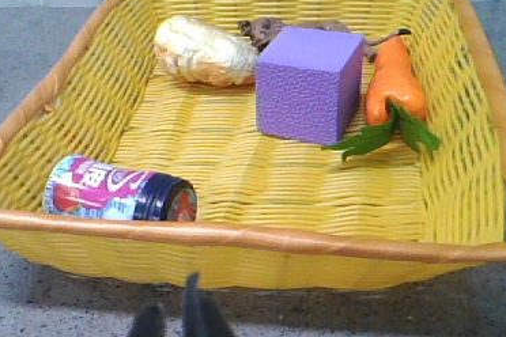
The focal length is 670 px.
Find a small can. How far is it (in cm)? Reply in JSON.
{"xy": [85, 186], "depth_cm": 37.2}
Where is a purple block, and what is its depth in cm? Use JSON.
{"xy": [309, 69], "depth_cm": 44.4}
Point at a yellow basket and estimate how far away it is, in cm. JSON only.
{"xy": [290, 216], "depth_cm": 40.9}
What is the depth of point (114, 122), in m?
0.513
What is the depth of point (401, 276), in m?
0.321
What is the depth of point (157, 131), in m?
0.513
